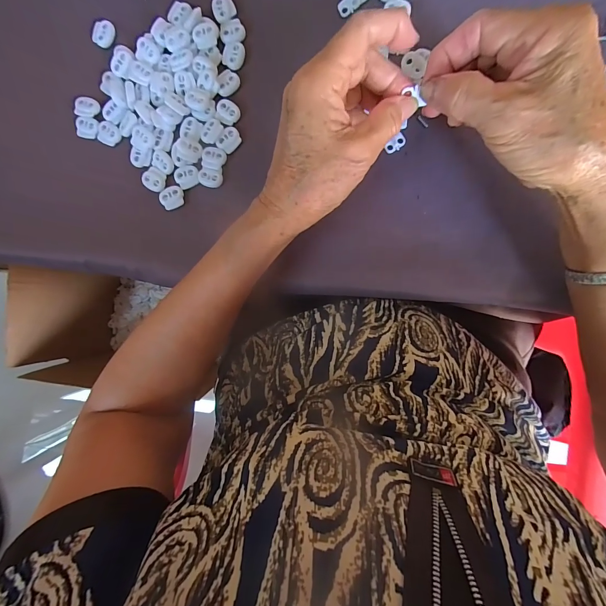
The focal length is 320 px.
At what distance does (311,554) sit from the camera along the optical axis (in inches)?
5.59

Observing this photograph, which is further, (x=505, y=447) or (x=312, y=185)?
(x=505, y=447)

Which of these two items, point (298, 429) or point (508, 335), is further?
point (508, 335)

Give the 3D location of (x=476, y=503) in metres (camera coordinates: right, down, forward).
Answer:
(0.094, 0.109, 0.172)

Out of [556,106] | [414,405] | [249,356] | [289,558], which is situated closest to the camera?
[289,558]

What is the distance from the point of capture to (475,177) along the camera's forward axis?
0.868 ft

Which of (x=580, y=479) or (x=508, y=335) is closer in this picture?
(x=580, y=479)

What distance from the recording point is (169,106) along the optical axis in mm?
278

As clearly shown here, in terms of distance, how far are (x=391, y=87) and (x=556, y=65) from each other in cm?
8.7

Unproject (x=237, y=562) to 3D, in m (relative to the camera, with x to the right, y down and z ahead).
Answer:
(-0.030, 0.120, 0.148)

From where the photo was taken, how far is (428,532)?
15.4cm

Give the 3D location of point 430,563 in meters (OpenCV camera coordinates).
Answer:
(0.057, 0.117, 0.143)

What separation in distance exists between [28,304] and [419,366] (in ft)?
2.31

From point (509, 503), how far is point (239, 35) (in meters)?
0.40

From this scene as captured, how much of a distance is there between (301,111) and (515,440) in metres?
0.29

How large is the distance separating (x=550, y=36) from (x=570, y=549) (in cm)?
25.7

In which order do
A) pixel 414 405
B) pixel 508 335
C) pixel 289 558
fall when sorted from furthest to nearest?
pixel 508 335 > pixel 414 405 > pixel 289 558

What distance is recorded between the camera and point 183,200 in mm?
292

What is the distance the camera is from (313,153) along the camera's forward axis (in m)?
0.19

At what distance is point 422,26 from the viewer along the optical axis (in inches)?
10.45

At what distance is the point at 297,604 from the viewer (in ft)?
0.41

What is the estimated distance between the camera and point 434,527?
15.6 centimetres

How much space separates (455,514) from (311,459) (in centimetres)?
7.8
